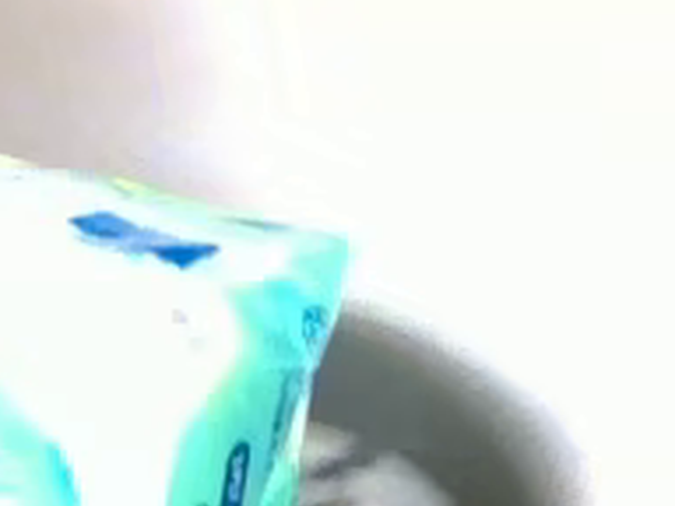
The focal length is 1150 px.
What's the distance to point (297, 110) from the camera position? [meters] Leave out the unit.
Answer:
0.497
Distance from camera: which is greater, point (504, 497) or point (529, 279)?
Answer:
point (504, 497)
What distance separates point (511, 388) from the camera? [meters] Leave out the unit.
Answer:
0.556
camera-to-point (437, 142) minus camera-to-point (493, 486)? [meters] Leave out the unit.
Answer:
-0.110
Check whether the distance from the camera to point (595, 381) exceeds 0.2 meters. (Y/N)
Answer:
Y.
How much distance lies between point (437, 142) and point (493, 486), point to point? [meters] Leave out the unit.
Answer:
0.202
